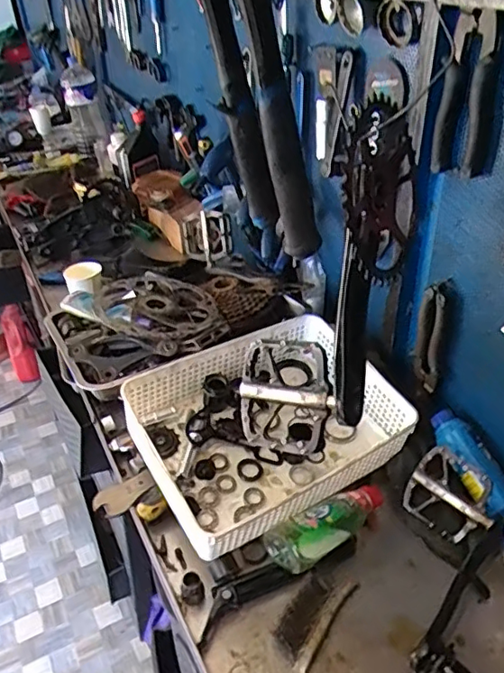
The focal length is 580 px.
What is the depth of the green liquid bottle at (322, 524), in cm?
70.2
